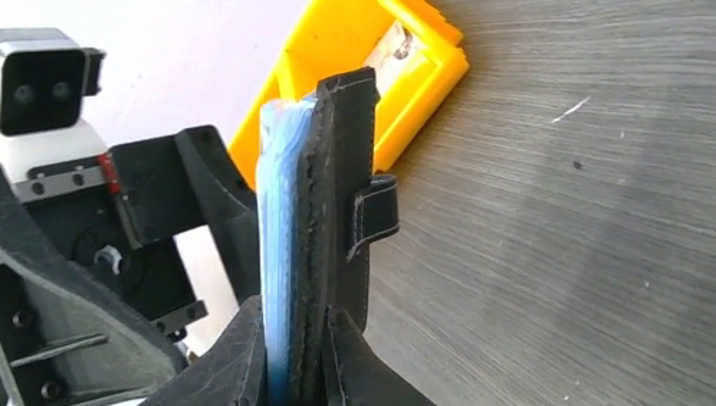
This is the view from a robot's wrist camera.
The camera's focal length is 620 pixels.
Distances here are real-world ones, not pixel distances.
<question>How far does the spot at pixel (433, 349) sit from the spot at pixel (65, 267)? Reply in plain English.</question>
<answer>Close to 227mm.</answer>
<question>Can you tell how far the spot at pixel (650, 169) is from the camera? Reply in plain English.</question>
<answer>It's roughly 292mm from the lens.</answer>
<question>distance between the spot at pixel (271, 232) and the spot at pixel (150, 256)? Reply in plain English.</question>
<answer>They're about 219mm apart.</answer>
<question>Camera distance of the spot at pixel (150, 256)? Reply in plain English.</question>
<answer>Maybe 299mm.</answer>
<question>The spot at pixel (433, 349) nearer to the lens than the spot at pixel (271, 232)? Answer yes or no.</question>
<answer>no</answer>
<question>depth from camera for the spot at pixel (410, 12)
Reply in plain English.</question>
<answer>I'd estimate 414mm.</answer>
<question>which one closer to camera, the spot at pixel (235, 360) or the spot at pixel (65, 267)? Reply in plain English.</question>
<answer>The spot at pixel (235, 360), I think.</answer>
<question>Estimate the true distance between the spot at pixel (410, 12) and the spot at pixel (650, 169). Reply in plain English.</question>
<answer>Straight line: 190mm.</answer>
